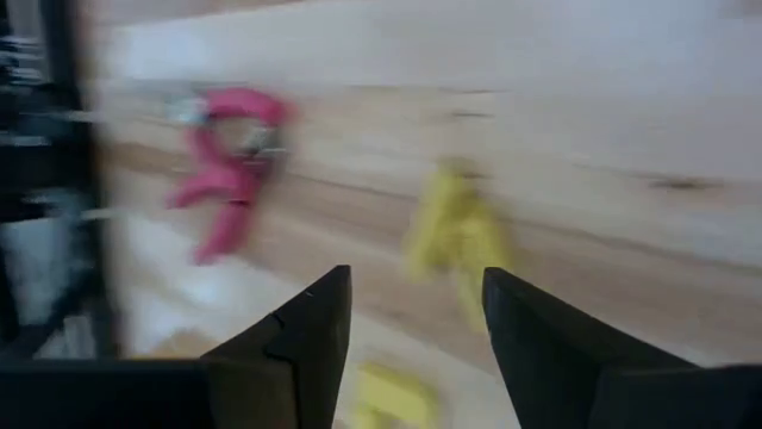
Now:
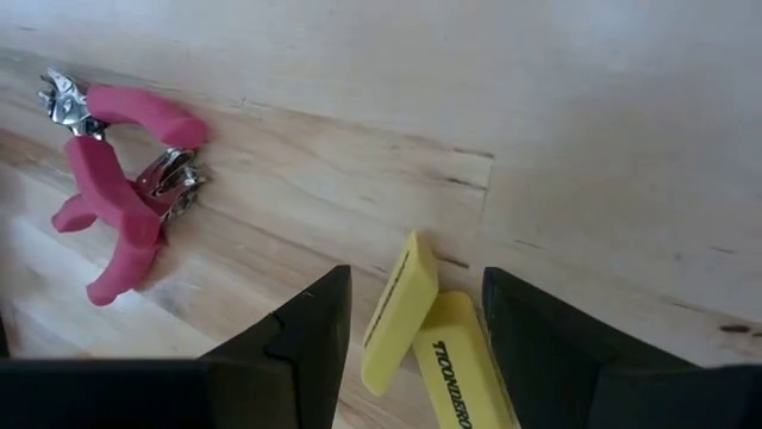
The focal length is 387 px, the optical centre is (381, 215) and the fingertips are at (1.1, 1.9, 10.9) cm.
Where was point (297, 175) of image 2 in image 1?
[356, 134]
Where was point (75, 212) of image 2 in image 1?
[186, 191]
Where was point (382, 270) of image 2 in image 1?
[421, 196]
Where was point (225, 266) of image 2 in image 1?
[303, 218]
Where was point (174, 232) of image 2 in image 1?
[262, 198]
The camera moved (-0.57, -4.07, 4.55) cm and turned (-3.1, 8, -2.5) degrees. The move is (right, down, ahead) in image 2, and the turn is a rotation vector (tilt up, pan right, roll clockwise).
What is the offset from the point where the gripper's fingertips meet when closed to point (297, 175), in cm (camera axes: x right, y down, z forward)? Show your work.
In image 1: (356, 134)
Lens distortion: small
Without the rotation = (356, 134) rotated by (3.1, -8, 2.5) degrees = (304, 108)
Shift in y = 108 − 175 = -67 px
Pixels from centre = 108 − 215 = -107 px
Depth = (focal length × move down − pixels from centre × move ahead) / shift = (387 × (-4.07) − (-107) × 4.55) / (-67) = (-1575.09 − (-486.85)) / (-67) = -1088.24 / (-67) = 16.2 cm
Right of the camera = (x − centre x) × depth / focal length = (297 − 381) × 16.2 / 387 = -3.5 cm
Down from the camera = (y − centre y) × depth / focal length = (175 − 215) × 16.2 / 387 = -1.7 cm
Offset = (right, down, depth) − fingertips = (-3.5, -1.7, 16.2) − (1.1, 1.9, 10.9) = (-4.6, -3.6, 5.3) cm
Would the fingertips close on that exact spot? no
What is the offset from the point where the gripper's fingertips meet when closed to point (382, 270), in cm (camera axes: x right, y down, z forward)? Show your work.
In image 1: (421, 196)
Lens distortion: small
Without the rotation = (421, 196) rotated by (3.1, -8, 2.5) degrees = (368, 176)
Shift in y = 176 − 270 = -94 px
Pixels from centre = 176 − 215 = -39 px
Depth = (focal length × move down − pixels from centre × move ahead) / shift = (387 × (-4.07) − (-39) × 4.55) / (-94) = (-1575.09 − (-177.45)) / (-94) = -1397.64 / (-94) = 14.9 cm
Right of the camera = (x − centre x) × depth / focal length = (382 − 381) × 14.9 / 387 = 0.0 cm
Down from the camera = (y − centre y) × depth / focal length = (270 − 215) × 14.9 / 387 = 2.1 cm
Offset = (right, down, depth) − fingertips = (0.0, 2.1, 14.9) − (1.1, 1.9, 10.9) = (-1.1, 0.2, 4.0) cm
Would the fingertips close on that exact spot? no
